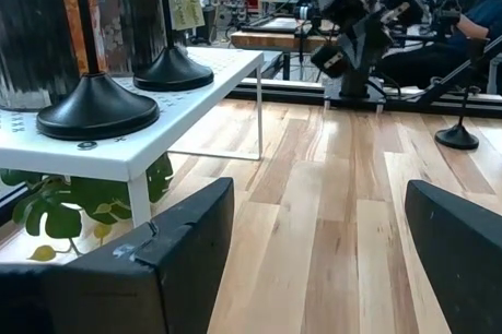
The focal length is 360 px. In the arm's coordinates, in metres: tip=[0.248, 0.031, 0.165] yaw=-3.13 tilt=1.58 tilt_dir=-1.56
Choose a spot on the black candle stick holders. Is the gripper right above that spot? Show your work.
Black candle stick holders: at (98, 109)
Going straight down, the gripper lands: below the picture
Gap right in the picture ≈ -0.130 m
Gap up in the picture ≈ 0.114 m
Picture right, in the arm's axes = (cos(yaw), sin(yaw)) = (cos(-3.13), sin(-3.13)) = (-1.000, -0.012)
Picture up, in the arm's axes = (-sin(yaw), cos(yaw)) = (0.012, -1.000)
Move = gap right · picture right + gap up · picture up = -0.130 · (-1.000, -0.012) + 0.114 · (0.012, -1.000) = (0.131, -0.112) m
Goal = tip + move = (0.248, 0.031) + (0.131, -0.112) = (0.379, -0.081) m
Distance to move = √(0.131² + (-0.112)²) = 0.172 m
Lined up (within 0.02 m)? 0.172 ≥ 0.02, so no
